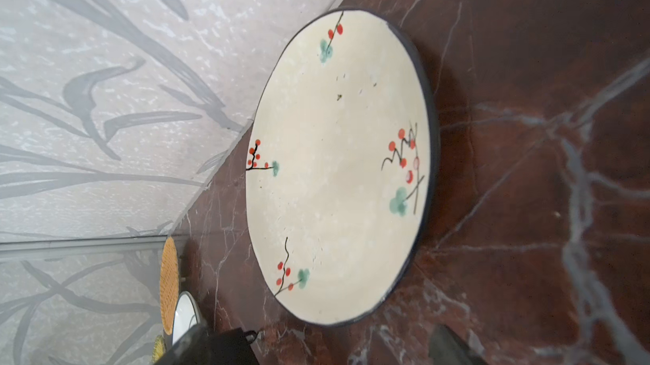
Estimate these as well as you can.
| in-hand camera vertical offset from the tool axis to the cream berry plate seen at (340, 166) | up 1.5 centimeters |
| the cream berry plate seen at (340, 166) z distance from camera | 18.5 centimeters |
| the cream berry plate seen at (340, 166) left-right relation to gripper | right |
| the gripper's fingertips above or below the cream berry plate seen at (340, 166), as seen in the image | below |
